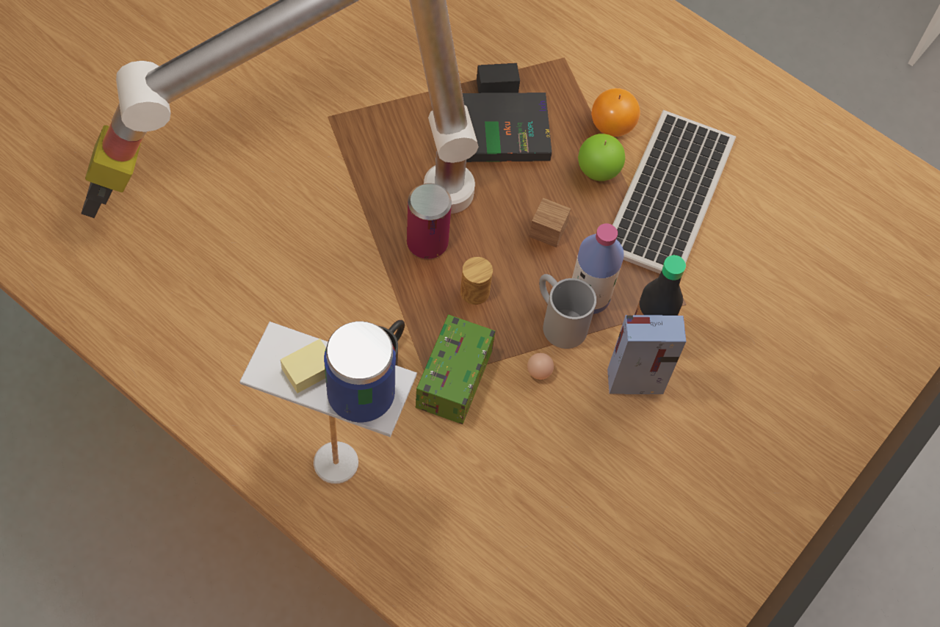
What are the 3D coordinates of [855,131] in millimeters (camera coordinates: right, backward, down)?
(656, -2240, -311)

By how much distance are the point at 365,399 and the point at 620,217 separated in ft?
2.336

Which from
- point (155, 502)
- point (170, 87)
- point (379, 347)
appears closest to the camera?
point (379, 347)

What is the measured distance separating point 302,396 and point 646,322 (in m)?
0.507

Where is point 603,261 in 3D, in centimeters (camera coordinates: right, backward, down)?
(19.4, -191.5, -7.5)

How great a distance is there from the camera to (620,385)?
1949 mm

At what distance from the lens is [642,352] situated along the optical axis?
185.3 centimetres

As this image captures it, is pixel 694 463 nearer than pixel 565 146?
Yes

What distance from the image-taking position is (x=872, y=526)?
2.875 metres

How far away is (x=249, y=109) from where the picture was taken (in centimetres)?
218.9

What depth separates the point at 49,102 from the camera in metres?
2.172

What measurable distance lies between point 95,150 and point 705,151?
97.8 cm

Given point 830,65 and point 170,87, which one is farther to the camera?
point 830,65

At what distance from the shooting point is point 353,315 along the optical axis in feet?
6.607

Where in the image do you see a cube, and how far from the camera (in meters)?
[549, 222], 2.057 meters

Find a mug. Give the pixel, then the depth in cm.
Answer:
[569,304], 201.8 cm

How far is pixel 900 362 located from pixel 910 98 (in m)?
1.639

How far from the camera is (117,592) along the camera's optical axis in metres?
2.710

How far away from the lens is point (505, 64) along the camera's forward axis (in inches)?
87.19
